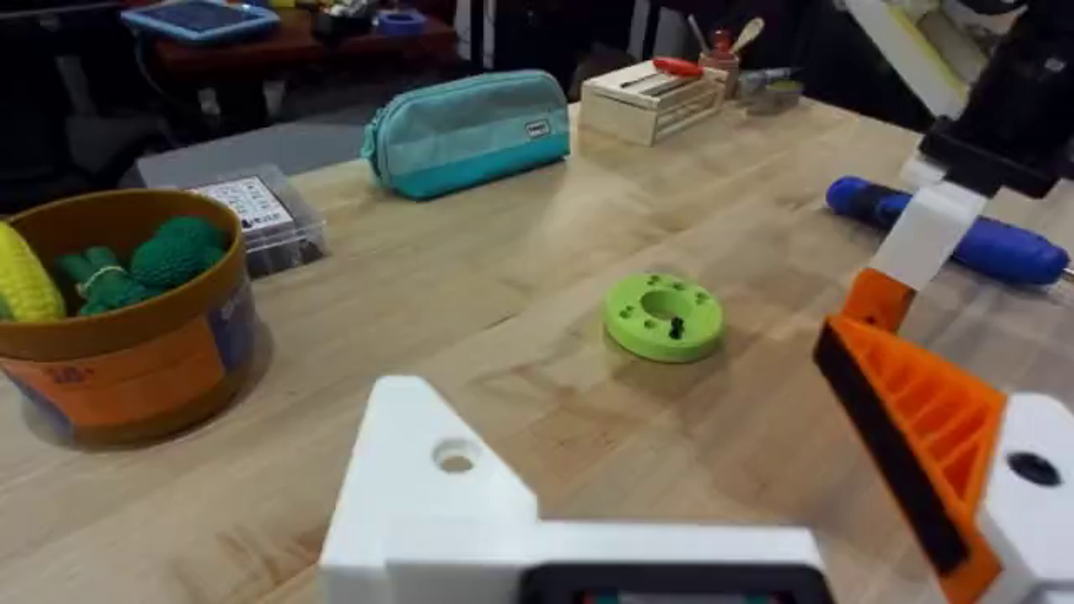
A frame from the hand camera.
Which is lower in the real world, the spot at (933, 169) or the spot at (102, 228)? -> the spot at (102, 228)
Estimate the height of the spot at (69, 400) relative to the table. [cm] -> 4.2cm
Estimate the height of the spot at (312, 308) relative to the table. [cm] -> 0.0cm
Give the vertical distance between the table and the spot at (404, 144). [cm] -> 5.8cm
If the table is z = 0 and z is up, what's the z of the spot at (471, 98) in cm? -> 8.9cm
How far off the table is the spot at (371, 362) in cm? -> 0.0cm
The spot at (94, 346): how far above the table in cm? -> 8.0cm
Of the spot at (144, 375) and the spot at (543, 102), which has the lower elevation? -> the spot at (144, 375)
